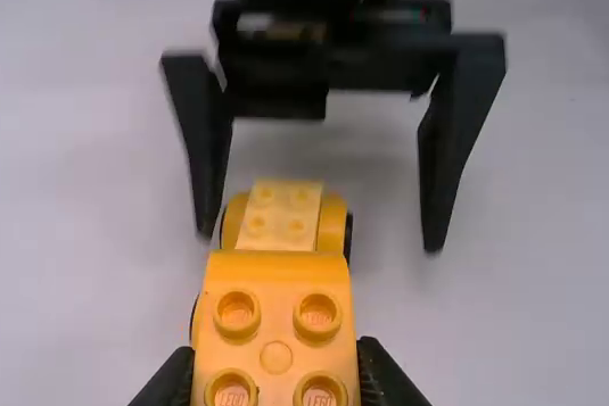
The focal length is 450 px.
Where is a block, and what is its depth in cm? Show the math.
Pixel: (278, 356)
Edge pixels: (195, 362), (356, 362)
Size in pixels = 356 − 195 = 161 px
Physical size ≈ 3.1 cm
Depth = focal length × physical size / size in pixels = 450 × 3.1 / 161 = 8.7 cm
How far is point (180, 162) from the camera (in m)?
0.275
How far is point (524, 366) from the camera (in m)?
0.180
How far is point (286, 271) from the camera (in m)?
0.098
